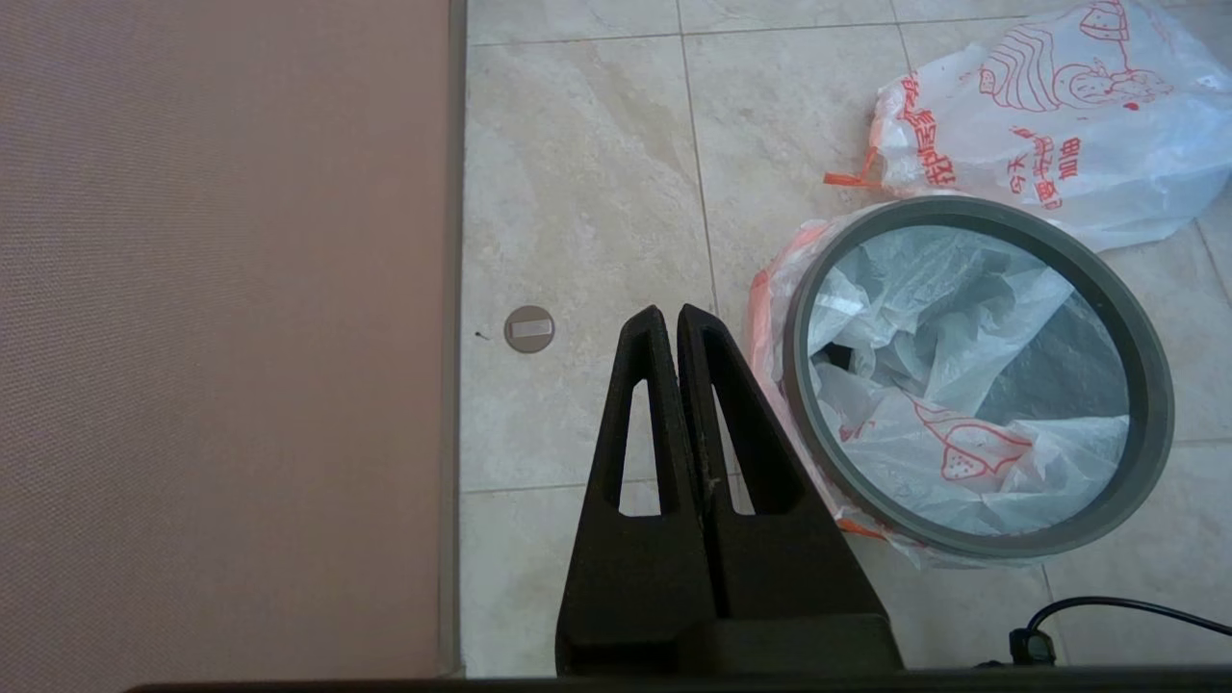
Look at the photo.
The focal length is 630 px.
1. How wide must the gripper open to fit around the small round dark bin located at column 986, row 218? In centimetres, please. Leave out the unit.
25.8
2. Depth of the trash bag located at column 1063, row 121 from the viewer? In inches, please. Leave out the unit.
28.1
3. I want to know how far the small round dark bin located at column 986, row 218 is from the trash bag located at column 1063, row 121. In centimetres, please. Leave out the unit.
40.3
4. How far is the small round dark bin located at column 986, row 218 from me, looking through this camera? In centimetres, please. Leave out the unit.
44.8
